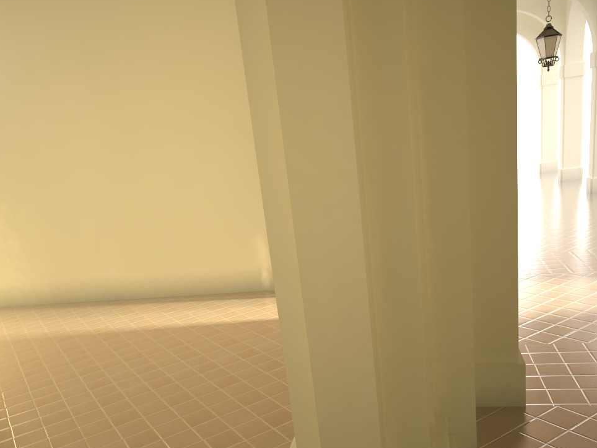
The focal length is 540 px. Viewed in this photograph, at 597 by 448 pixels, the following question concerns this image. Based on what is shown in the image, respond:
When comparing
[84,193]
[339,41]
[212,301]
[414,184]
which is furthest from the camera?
[84,193]

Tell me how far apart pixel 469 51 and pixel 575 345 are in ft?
11.6

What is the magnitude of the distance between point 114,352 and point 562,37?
62.1 ft

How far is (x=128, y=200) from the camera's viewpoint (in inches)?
405

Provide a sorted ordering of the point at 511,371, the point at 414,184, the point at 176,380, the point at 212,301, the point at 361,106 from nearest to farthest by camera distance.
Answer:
the point at 361,106 → the point at 414,184 → the point at 511,371 → the point at 176,380 → the point at 212,301

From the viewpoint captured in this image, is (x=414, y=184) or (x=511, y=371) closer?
(x=414, y=184)

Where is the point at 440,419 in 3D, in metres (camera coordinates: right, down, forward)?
(1.04, 1.42, 3.82)

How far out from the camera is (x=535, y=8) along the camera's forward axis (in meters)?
20.0

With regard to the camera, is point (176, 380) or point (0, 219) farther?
point (0, 219)

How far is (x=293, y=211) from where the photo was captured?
2804mm

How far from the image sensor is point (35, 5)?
10039 millimetres

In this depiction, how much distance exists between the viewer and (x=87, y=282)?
10796mm

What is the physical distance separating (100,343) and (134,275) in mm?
2606

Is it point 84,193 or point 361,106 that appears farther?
point 84,193

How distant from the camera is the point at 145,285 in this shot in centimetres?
1052

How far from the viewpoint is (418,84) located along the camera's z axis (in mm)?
3645

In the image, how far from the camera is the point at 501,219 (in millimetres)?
4614

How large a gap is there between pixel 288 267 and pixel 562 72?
65.8ft

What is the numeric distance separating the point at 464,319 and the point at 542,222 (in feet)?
34.8

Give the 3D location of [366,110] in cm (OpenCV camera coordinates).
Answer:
(36, -59, 299)

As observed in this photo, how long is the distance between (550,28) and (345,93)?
1051cm

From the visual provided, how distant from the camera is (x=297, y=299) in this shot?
325 centimetres

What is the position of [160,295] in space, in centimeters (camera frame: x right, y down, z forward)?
(-269, 140, 1049)
